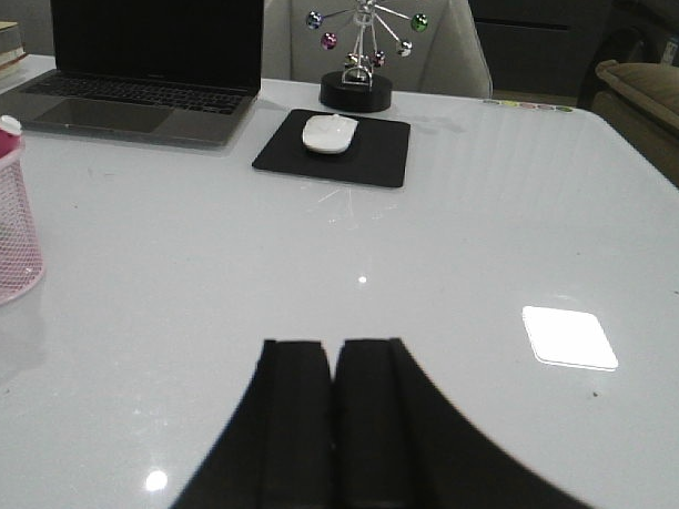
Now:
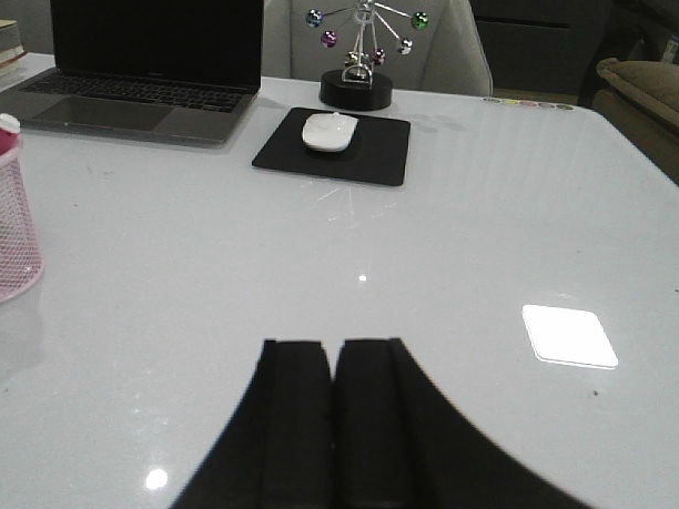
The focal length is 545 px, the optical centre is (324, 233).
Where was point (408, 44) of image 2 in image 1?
[408, 46]
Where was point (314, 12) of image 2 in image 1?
[314, 14]
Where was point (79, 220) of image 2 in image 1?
[80, 221]
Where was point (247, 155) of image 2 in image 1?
[248, 157]
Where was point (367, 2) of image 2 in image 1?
[367, 4]
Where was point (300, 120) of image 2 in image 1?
[300, 122]
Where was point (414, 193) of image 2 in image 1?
[414, 195]
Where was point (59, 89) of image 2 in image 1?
[60, 90]
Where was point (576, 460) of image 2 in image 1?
[576, 461]
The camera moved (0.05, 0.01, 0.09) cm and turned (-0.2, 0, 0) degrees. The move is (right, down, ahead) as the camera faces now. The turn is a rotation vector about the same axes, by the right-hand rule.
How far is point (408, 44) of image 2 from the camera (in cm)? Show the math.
In image 1: (408, 46)
Lens distortion: small
Without the rotation = (408, 46) rotated by (0.2, 0, 0) degrees = (408, 44)
Disparity in x = 408 − 408 = 0 px, too small to triangulate
Estimated depth ≈ 75.3 cm
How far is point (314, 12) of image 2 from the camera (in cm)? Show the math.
In image 1: (314, 14)
Lens distortion: small
Without the rotation = (314, 14) rotated by (0.2, 0, 0) degrees = (314, 12)
Disparity in x = 314 − 314 = 0 px, too small to triangulate
Estimated depth ≈ 74.9 cm
